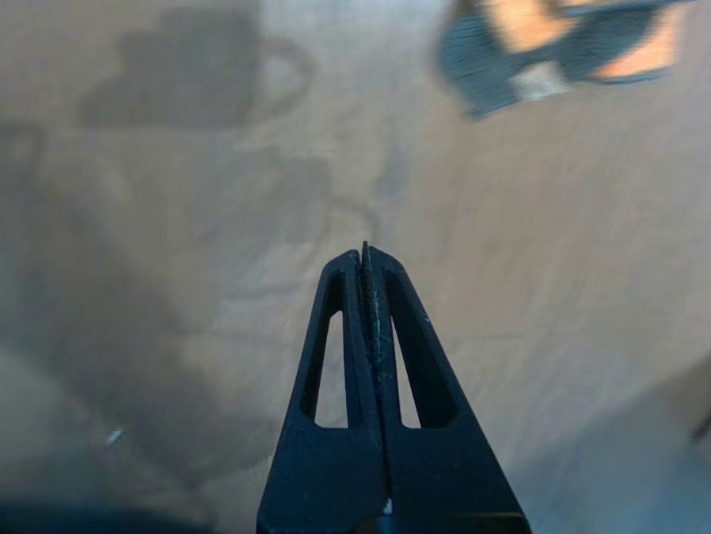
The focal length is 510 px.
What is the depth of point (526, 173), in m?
0.33
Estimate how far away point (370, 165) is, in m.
0.32
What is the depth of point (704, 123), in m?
0.31
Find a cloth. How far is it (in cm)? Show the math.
Pixel: (557, 47)
Opposite edges: (437, 59), (674, 59)
Apparent span = 674 - 437 = 237 px
True span ≈ 13.7 cm
Depth = focal length · true span / apparent span = 510 · 13.7 / 237 = 29.5 cm
